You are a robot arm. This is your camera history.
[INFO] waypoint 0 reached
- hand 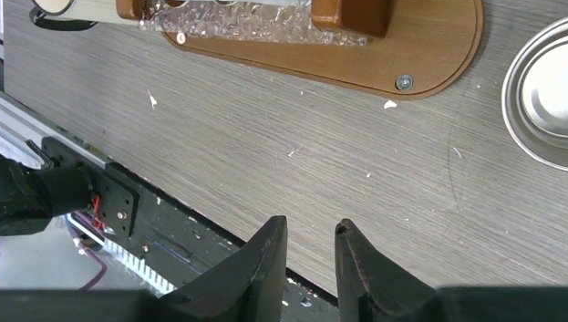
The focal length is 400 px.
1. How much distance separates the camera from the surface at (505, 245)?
Estimated at 28.6 centimeters.
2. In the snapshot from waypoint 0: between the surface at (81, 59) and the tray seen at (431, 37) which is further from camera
That would be the surface at (81, 59).
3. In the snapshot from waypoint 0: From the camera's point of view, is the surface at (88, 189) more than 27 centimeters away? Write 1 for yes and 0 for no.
1
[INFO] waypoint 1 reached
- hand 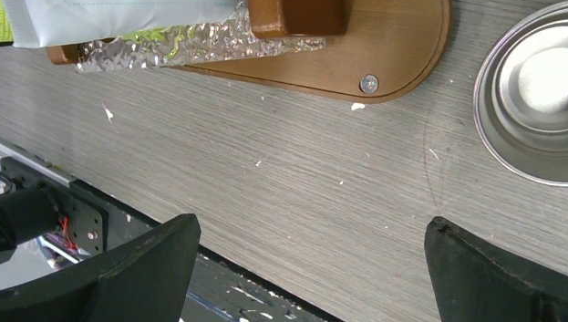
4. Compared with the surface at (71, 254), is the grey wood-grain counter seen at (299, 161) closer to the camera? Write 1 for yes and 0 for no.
1
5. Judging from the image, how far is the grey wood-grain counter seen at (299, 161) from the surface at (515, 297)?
I'd say 25.7 centimeters.
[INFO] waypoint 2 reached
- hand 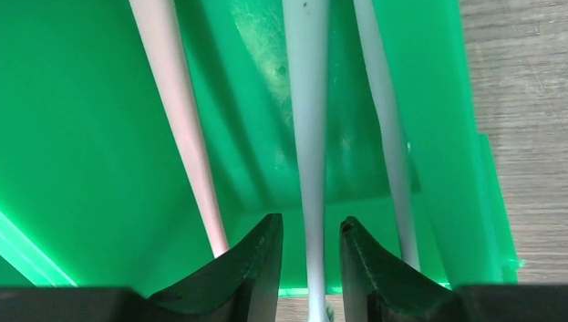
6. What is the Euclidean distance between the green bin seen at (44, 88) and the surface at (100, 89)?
Estimated: 1.9 centimeters.
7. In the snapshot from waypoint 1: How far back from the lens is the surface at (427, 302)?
Roughly 30.4 centimeters from the viewpoint.
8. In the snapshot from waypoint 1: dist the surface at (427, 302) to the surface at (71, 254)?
The distance is about 47.4 centimeters.
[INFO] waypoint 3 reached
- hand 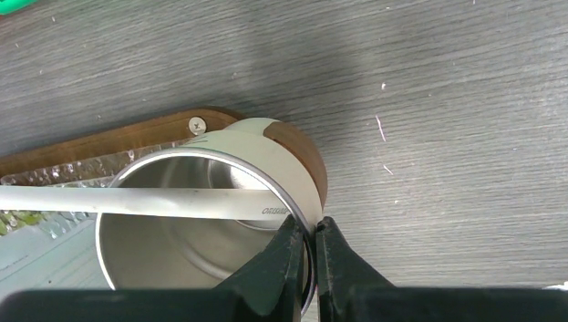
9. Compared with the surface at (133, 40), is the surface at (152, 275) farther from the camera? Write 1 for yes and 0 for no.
0
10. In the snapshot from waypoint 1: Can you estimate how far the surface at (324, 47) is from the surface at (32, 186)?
About 44.4 centimeters, straight-line.
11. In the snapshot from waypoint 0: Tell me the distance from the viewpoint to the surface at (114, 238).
That's 55.7 centimeters.
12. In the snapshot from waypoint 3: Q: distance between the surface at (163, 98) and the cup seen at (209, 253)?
Looks like 13.9 centimeters.
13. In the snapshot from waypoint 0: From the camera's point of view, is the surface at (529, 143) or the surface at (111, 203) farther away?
The surface at (111, 203) is further.
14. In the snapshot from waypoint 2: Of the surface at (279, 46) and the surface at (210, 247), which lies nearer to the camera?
That's the surface at (279, 46).
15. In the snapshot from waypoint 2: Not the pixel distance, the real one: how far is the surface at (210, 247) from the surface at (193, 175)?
Close to 4.2 centimeters.
